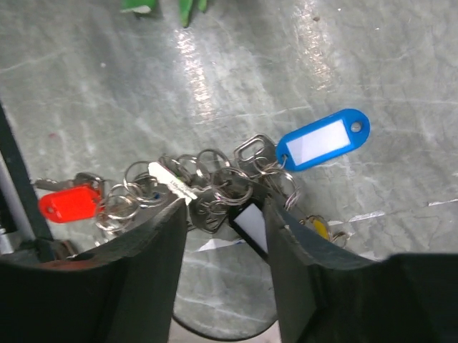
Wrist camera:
Operator: Pretend the robot grabs the red key at (69, 204) and brings it to the black-tagged key at (251, 224). Does the gripper carry it left or right in the frame?
A) right
B) left
Robot: A
Operator: For the blue-tagged key at (321, 138) to end up horizontally centred in the image, which way sideways does it need to move?
A) left
B) right
Robot: A
Operator: On screen, relative to the blue-tagged key at (321, 138), is the black-tagged key at (251, 224) up or down?
A) up
B) down
Robot: B
